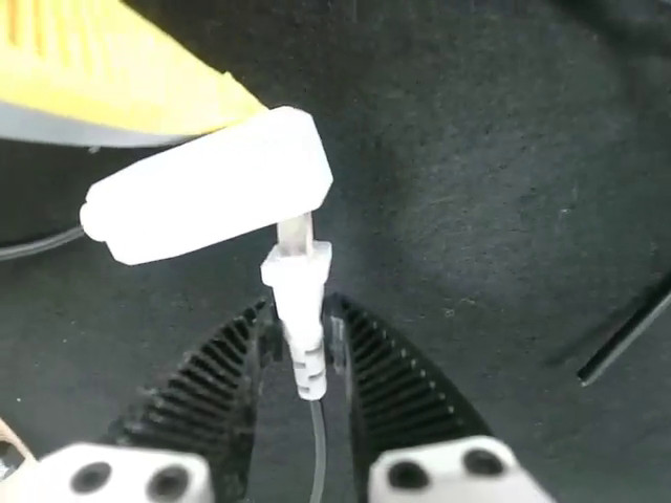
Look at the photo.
Which has the larger distance to the camera, the white oblong socket block at (x=210, y=199) or the white two-prong plug at (x=302, y=314)?

the white two-prong plug

I'd like to know the distance between the white two-prong plug at (x=302, y=314) and the spot at (x=58, y=424).

~6.7in

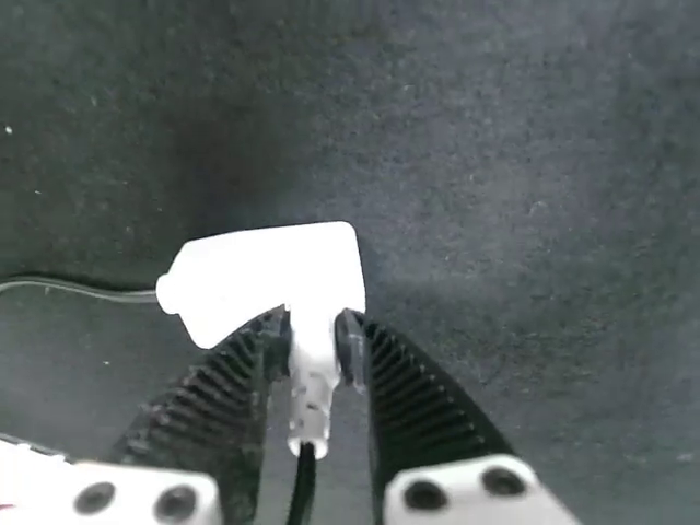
I'd like to know the distance between the white two-prong plug at (x=267, y=280) and the spot at (x=411, y=375).

~1.7in

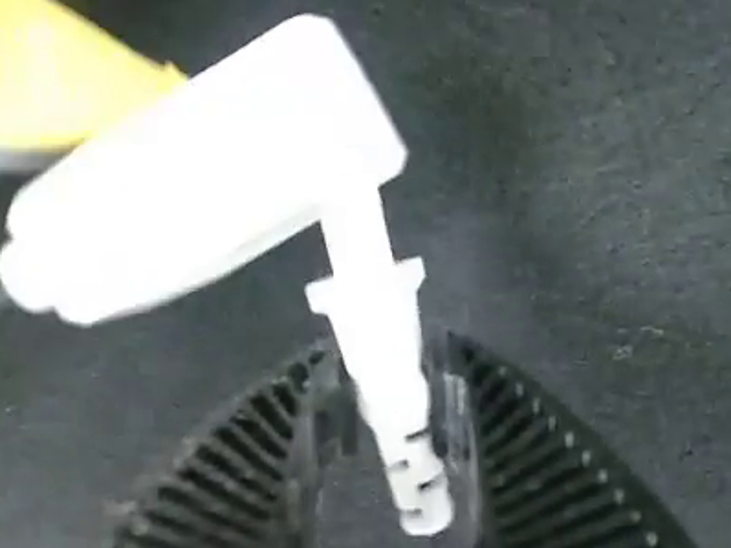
I'd like to know the distance between the spot at (x=709, y=530) and the spot at (x=647, y=530).

~5.1in

